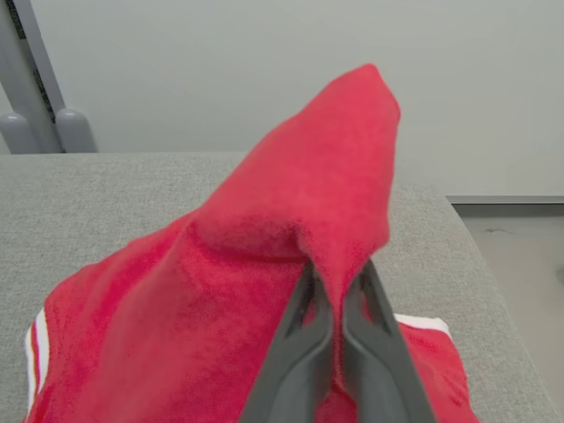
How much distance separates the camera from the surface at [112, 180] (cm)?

Around 36.0 cm

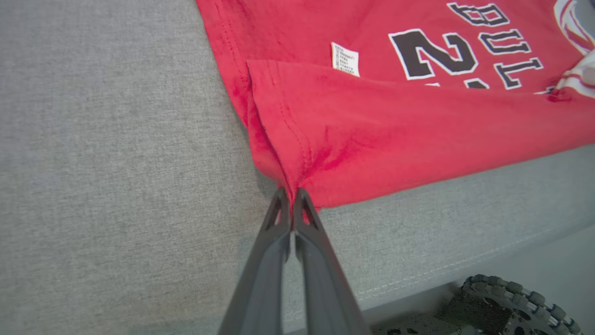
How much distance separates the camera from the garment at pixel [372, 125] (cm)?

Around 14.9 cm

